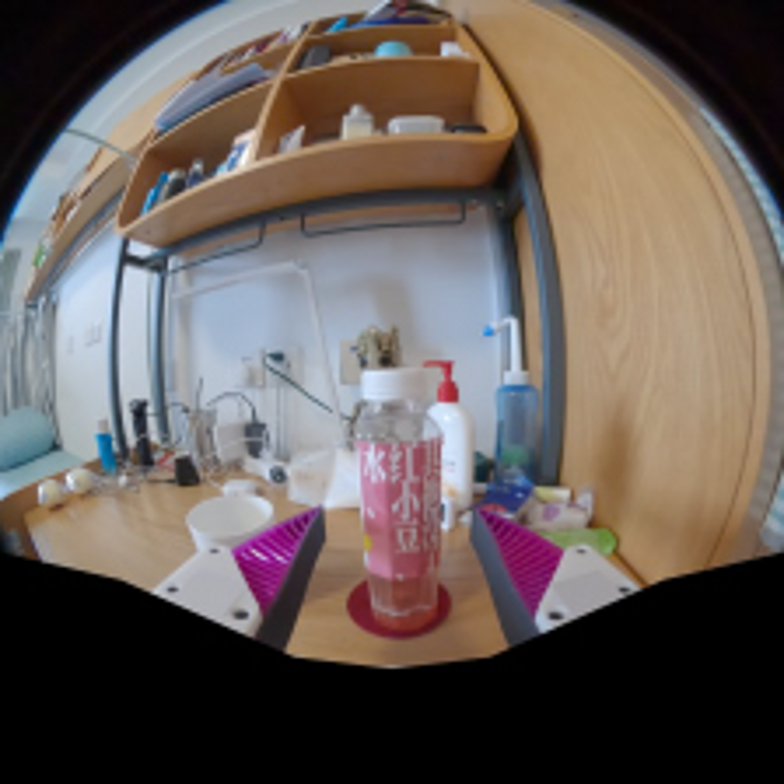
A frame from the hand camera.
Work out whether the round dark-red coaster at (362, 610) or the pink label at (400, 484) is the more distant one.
round dark-red coaster
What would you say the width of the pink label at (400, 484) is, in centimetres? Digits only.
5
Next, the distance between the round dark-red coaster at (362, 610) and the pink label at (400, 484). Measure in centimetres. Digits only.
14
